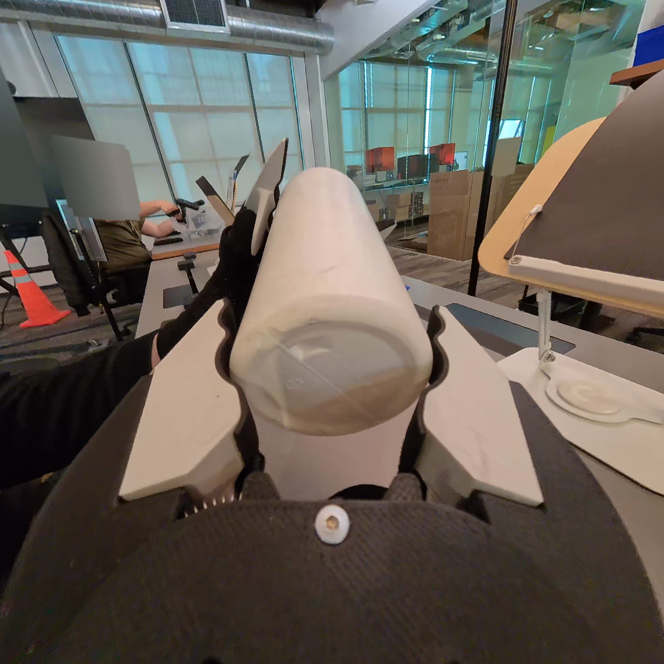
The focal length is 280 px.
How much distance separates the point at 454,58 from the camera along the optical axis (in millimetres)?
4645

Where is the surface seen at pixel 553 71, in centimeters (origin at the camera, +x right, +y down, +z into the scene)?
(281.3, -330.8, 360.0)

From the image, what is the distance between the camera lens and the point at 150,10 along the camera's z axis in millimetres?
3048

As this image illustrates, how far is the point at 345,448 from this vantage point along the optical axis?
339mm

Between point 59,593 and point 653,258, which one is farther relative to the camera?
point 653,258

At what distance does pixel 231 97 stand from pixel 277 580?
578.6cm

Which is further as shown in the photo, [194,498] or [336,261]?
[336,261]

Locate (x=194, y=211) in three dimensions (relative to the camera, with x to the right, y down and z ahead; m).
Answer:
(-1.001, -0.875, 2.052)

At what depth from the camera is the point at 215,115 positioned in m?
4.286

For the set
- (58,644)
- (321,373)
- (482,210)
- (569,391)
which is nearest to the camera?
(58,644)

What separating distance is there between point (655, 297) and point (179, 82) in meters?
5.646

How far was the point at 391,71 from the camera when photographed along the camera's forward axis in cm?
480.0

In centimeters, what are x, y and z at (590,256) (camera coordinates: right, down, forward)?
(26.9, -7.8, 29.6)

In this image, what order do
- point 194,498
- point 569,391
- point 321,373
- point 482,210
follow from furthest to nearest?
point 482,210, point 569,391, point 321,373, point 194,498

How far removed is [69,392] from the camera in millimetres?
283

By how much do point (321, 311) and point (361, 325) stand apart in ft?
0.043

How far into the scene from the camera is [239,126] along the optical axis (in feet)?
14.698

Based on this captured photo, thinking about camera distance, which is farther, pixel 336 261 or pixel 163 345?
pixel 163 345

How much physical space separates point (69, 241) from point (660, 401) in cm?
259.6

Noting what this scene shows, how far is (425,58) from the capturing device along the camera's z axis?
15.249 feet

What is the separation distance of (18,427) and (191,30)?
4729 mm

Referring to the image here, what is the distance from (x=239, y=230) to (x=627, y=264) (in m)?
0.359

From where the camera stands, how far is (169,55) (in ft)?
12.514
